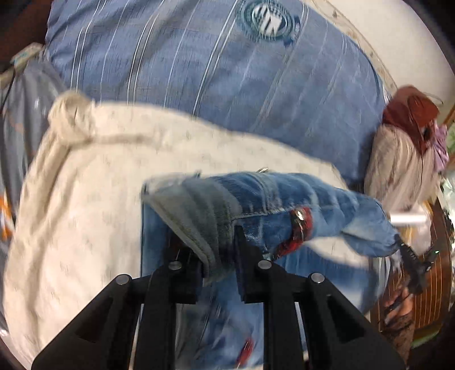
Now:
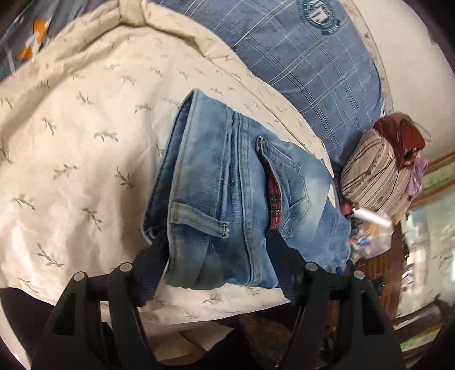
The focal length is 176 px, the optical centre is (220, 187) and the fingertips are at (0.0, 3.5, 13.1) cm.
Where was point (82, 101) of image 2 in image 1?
[64, 272]
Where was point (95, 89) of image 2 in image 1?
[68, 257]
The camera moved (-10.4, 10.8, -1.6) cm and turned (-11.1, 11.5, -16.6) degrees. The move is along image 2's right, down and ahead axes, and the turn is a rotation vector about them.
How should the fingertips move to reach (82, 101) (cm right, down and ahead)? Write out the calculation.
Same point in image 1: (64, 272)
Lens distortion: too large to triangulate
Depth by eye ≈ 12.0 cm
Right of the camera ≈ -14.0 cm
Down from the camera ≈ -8.7 cm
From the fingertips = (right, down, depth) - fingertips = (-14.0, -8.7, 12.0) - (0.0, 3.5, 13.1) = (-14.0, -12.2, -1.1) cm
Between the fingers? no
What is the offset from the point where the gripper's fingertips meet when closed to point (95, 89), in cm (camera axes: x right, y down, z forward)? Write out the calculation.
Same point in image 1: (68, 257)
Lens distortion: too large to triangulate
Depth by eye ≈ 13.1 cm
Right of the camera ≈ -13.5 cm
Down from the camera ≈ -10.5 cm
From the fingertips = (right, down, depth) - fingertips = (-13.5, -10.5, 13.1) - (0.0, 3.5, 13.1) = (-13.5, -14.0, 0.0) cm
Between the fingers? no
